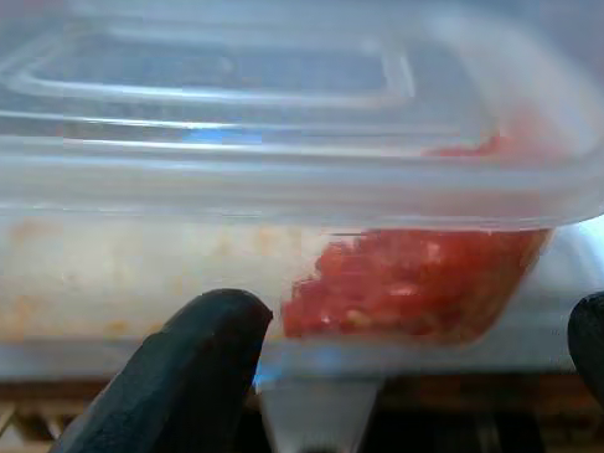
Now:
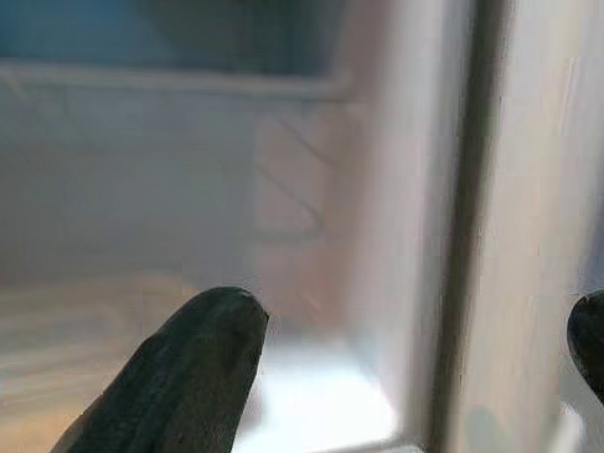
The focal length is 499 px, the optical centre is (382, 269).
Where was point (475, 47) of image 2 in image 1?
out of view
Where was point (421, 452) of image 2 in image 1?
out of view
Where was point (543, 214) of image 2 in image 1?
out of view
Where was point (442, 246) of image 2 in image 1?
out of view
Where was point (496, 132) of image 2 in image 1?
out of view
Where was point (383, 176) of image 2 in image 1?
out of view
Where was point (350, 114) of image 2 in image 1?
out of view
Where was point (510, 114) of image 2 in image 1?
out of view
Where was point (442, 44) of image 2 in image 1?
out of view
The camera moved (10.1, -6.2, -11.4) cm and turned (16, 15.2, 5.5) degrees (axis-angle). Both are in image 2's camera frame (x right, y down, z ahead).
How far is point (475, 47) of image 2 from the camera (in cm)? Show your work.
Match in image 1: out of view, so can't triangulate
Depth by eye ≈ 21.9 cm
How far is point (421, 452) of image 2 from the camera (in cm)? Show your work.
Match in image 1: out of view, so can't triangulate
Depth by eye ≈ 28.9 cm
